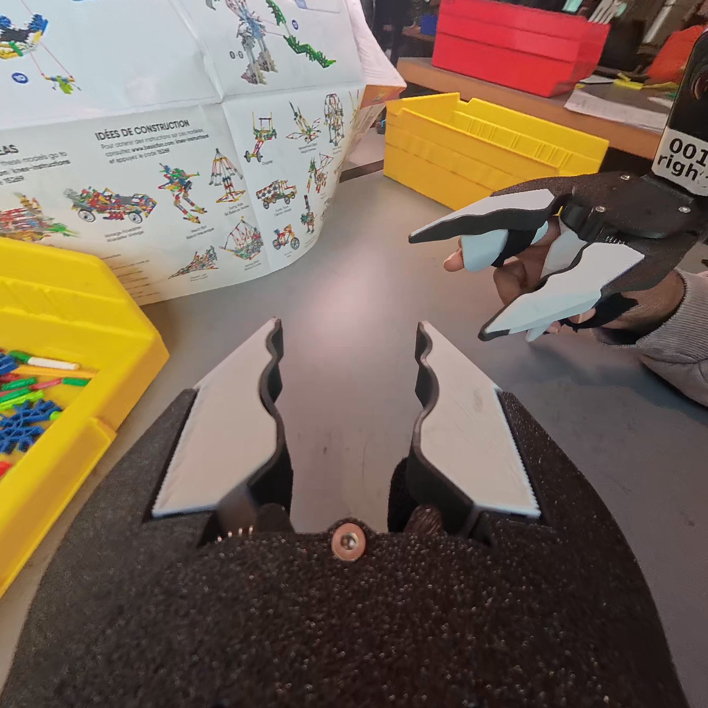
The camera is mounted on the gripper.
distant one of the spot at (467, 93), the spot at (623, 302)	spot at (467, 93)
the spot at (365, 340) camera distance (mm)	284
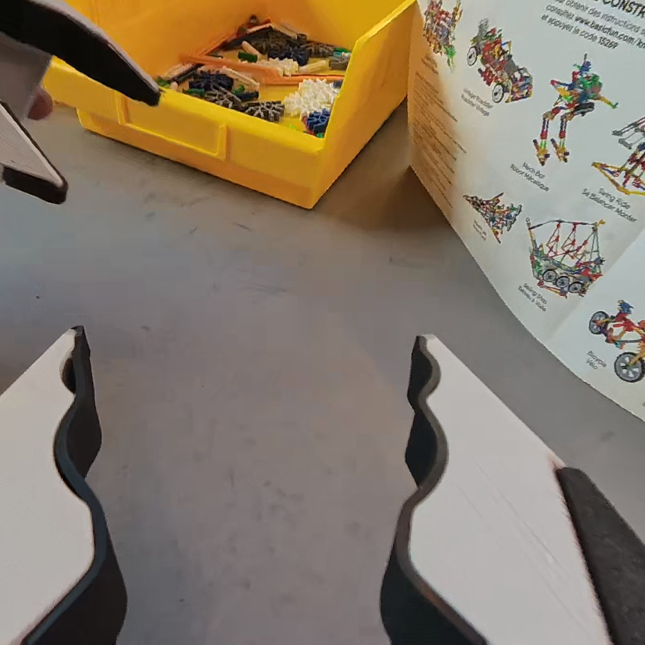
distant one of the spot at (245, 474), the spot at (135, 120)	spot at (135, 120)
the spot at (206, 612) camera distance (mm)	167
